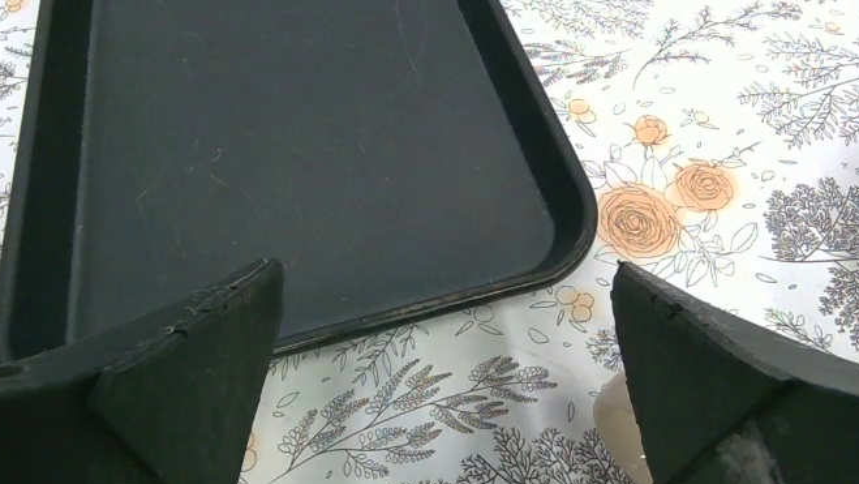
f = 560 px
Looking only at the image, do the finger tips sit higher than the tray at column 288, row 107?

no

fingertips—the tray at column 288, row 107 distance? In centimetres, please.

roughly 18.1 cm

